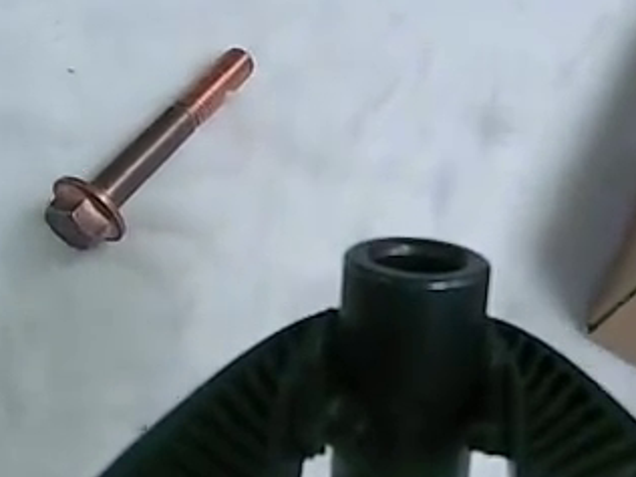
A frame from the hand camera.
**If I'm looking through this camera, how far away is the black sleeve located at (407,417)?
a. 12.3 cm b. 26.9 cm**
a.

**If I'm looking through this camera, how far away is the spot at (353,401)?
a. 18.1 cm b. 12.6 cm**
b.

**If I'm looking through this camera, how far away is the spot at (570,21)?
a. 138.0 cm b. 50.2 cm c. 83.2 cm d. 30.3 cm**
d.

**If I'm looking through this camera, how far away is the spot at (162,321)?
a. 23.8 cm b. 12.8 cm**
a.

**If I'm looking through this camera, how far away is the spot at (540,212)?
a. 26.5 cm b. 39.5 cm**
a.

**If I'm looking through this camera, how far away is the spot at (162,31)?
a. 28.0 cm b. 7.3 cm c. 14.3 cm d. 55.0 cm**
a.

